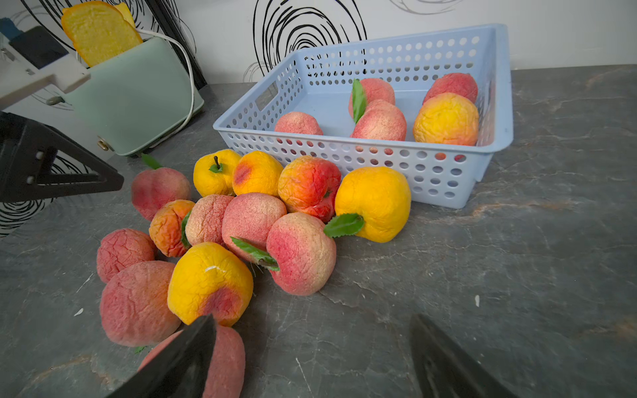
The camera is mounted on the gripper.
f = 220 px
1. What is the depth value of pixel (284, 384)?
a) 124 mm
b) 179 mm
b) 179 mm
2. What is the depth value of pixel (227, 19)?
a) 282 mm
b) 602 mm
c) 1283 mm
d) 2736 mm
b) 602 mm
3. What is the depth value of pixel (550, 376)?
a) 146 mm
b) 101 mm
a) 146 mm
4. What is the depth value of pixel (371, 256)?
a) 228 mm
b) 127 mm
a) 228 mm
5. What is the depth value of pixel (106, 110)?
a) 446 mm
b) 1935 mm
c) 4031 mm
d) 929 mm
a) 446 mm
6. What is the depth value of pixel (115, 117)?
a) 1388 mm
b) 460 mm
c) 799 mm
b) 460 mm
